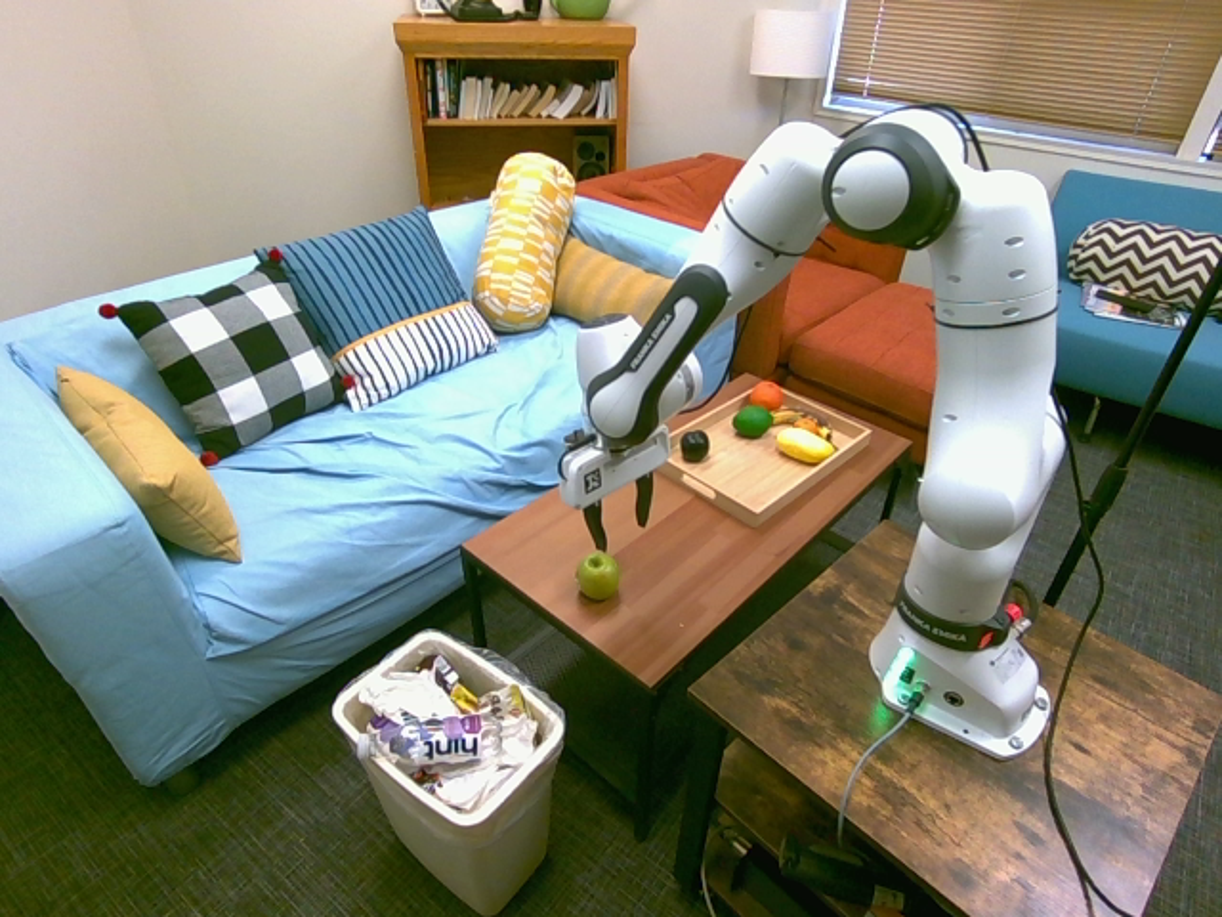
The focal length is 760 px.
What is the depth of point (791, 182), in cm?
76.4
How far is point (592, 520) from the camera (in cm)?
113.1
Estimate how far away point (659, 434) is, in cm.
115.1
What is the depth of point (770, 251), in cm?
81.0
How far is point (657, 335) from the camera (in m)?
0.866
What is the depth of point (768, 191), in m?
0.778
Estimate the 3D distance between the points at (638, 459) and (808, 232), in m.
0.445
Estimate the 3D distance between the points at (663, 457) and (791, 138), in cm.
53.4
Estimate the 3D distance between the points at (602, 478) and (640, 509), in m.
0.130
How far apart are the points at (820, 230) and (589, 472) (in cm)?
45.1
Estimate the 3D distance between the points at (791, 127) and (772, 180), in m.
0.054
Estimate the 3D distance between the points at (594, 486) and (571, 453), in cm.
6.3
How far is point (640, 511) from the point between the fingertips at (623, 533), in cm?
4.6
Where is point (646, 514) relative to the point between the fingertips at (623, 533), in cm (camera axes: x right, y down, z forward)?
3.6, -2.9, 1.0
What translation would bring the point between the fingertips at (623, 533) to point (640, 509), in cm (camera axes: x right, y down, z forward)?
2.7, -3.8, 1.1
